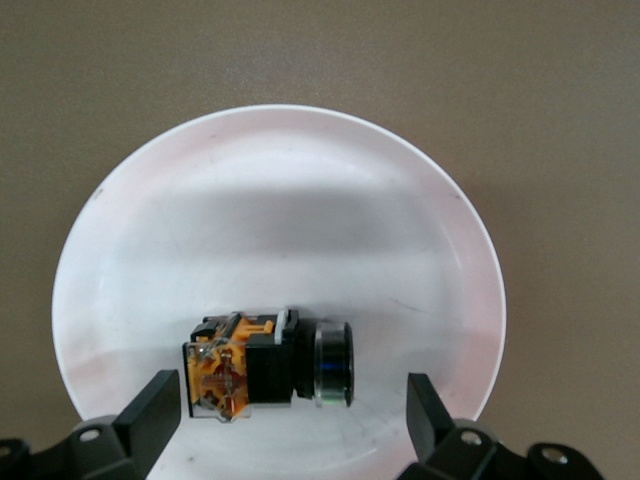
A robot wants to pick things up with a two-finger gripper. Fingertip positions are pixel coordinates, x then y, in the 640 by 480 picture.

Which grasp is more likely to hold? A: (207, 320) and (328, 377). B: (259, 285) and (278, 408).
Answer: B

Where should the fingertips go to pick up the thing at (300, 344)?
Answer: [[261, 271], [289, 418]]

